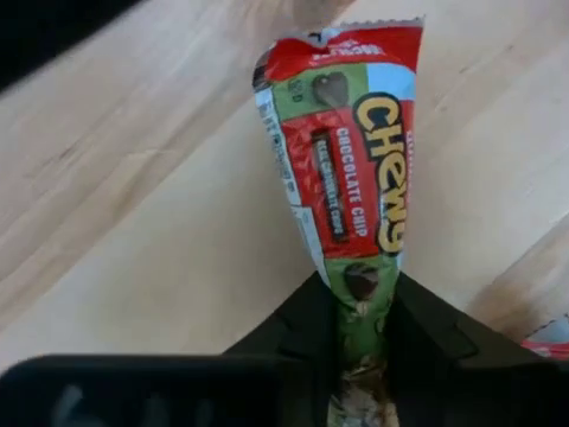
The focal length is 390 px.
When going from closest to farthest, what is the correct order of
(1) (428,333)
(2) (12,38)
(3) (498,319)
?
(1) (428,333)
(2) (12,38)
(3) (498,319)

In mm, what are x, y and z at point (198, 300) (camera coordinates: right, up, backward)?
(-23, -24, -109)

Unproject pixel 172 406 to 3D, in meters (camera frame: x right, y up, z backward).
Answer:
(-0.010, -0.018, -0.036)

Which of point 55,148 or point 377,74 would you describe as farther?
point 55,148

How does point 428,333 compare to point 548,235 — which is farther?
point 548,235

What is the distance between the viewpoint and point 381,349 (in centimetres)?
8.2

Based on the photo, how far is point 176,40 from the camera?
95mm

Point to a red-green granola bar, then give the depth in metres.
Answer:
(345, 178), 0.076 metres

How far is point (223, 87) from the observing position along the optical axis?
0.098 m

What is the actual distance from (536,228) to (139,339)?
0.121 meters

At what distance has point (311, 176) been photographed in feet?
0.254

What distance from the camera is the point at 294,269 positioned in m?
0.108

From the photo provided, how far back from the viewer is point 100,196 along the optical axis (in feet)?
0.335

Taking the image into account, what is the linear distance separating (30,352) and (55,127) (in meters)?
0.061

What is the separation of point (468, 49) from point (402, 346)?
0.079m

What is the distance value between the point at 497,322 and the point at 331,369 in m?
0.070

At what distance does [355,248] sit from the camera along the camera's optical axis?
7.7cm

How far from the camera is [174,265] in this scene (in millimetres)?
107
